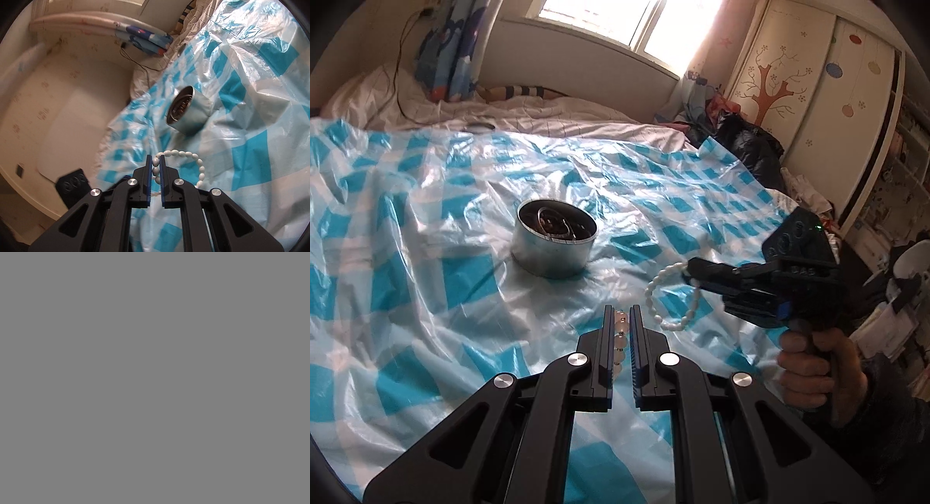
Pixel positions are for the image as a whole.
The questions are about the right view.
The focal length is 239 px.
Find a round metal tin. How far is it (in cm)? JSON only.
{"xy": [555, 242], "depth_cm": 23.0}
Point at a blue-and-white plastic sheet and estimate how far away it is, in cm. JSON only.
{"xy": [426, 217], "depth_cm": 21.1}
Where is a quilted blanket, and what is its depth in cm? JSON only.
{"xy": [550, 112], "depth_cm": 77.5}
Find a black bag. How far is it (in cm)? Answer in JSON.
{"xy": [748, 144], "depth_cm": 89.3}
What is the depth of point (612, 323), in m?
0.112
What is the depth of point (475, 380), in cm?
12.5
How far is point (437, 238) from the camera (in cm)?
19.9
